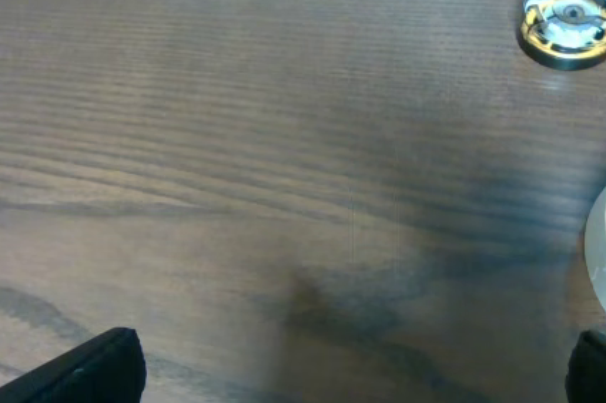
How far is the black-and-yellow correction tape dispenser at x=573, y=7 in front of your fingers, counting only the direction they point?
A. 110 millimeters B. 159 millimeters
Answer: B
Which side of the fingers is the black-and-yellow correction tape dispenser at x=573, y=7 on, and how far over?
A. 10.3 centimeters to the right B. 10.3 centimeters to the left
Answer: A
